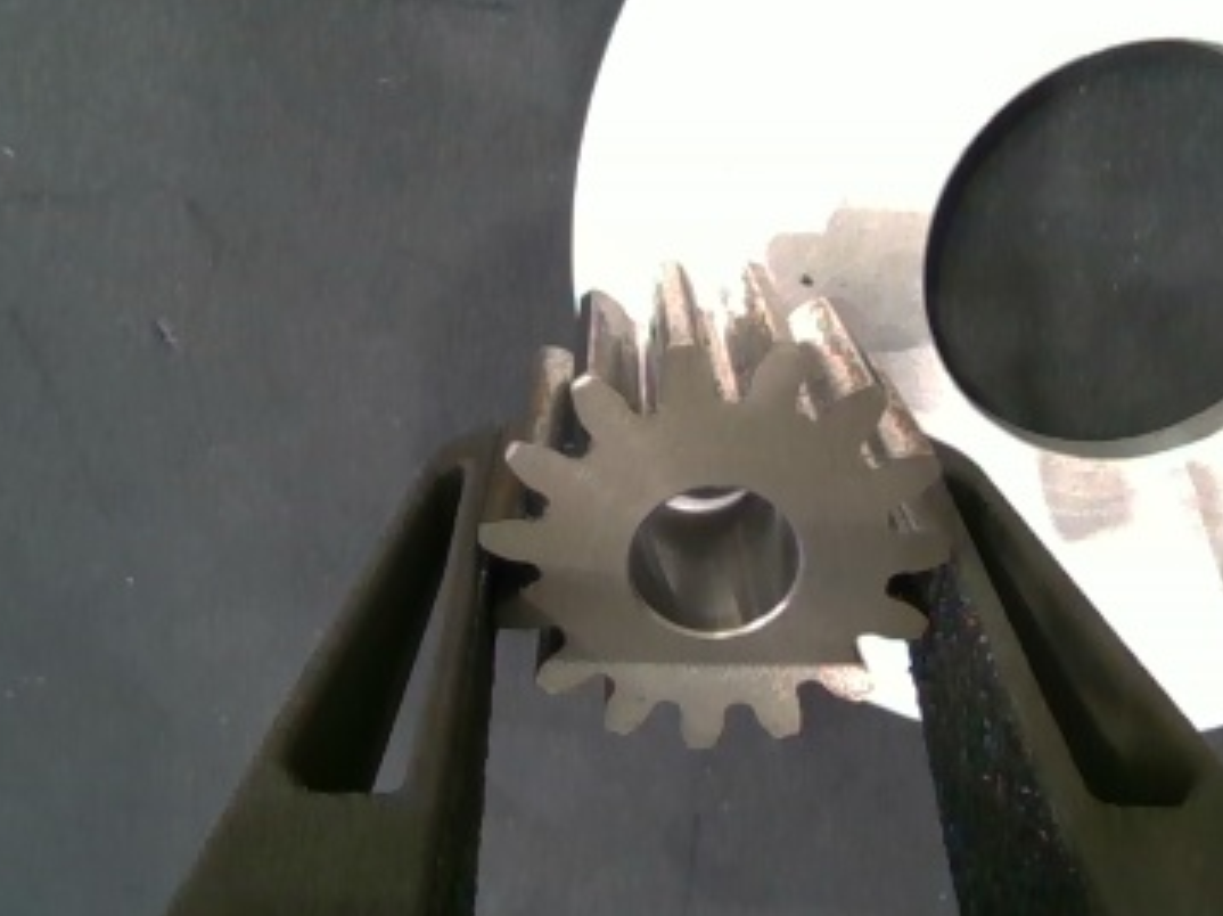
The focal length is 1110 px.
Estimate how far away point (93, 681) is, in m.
0.178
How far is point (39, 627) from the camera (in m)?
0.175
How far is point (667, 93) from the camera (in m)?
0.133
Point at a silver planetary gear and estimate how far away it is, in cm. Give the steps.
Location: (725, 476)
Endpoints: (535, 441), (889, 577)
Apparent span = sqrt((889 - 535)^2 + (577 - 441)^2) = 379 px
Physical span ≈ 3.4 cm
Depth = focal length * physical span / apparent span = 1110 * 3.4 / 379 = 10.0 cm
